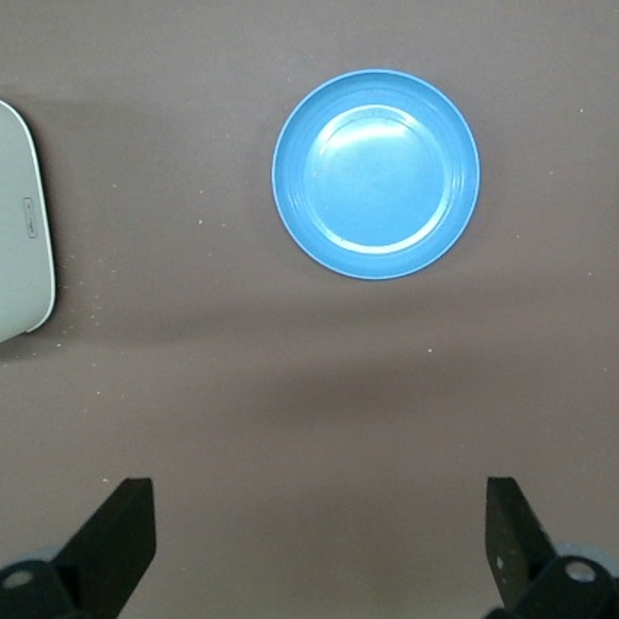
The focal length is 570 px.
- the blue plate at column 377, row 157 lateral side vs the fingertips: right
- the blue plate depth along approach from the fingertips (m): 0.403
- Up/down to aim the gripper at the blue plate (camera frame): up
